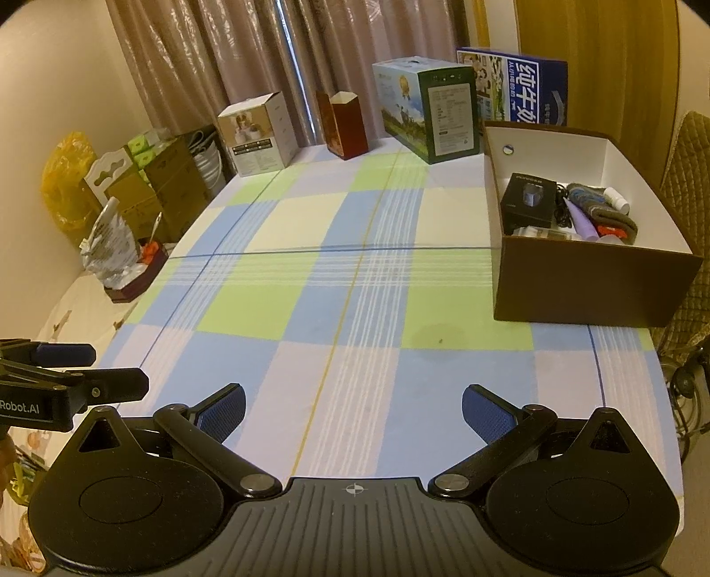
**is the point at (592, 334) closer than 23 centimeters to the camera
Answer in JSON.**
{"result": false}

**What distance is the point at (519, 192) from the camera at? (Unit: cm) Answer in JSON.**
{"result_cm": 43.1}

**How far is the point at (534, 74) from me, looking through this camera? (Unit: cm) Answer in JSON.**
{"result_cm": 43.6}

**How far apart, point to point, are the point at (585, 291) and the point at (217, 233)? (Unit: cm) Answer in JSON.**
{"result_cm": 63.3}

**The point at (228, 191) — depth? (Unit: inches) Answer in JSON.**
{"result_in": 29.6}

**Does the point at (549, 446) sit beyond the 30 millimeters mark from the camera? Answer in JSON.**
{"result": true}

